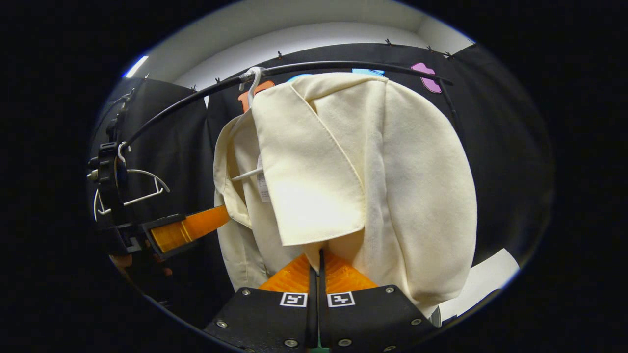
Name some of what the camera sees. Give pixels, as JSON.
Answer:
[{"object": "shirt", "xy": [363, 166]}]

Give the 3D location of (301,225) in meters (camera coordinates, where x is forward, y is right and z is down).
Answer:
(0.112, -0.009, 0.038)

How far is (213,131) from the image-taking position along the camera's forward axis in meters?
0.922

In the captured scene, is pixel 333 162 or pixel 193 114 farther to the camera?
pixel 193 114

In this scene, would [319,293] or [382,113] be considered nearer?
[319,293]

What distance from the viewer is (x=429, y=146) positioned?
9.7 cm

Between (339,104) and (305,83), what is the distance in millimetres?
47

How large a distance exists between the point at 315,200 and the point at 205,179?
106.9 centimetres

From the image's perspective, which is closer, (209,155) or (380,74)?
(380,74)

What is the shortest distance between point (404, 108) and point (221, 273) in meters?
1.450

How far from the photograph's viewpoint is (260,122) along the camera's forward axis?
14.1 cm

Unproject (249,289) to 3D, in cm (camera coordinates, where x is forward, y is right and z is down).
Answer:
(6.5, -3.9, 7.4)

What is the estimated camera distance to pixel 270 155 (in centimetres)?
13.5

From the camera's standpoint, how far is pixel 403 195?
4.36 inches

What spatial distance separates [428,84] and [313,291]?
3.823ft

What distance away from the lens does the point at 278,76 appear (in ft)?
2.602

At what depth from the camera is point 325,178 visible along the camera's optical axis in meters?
0.124

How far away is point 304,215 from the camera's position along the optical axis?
0.378 ft
